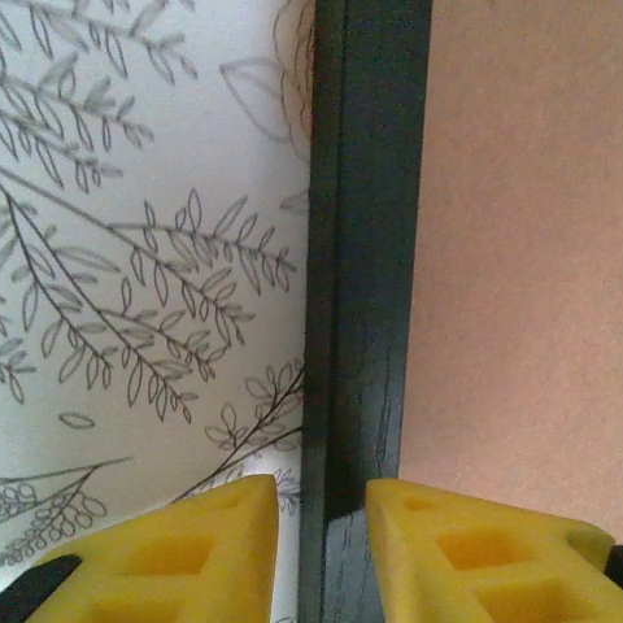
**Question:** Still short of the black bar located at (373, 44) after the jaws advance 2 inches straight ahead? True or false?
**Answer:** false

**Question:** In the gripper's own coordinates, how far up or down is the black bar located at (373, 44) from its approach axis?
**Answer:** 3.0 inches up

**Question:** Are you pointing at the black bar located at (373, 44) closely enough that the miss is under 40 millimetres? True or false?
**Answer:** false

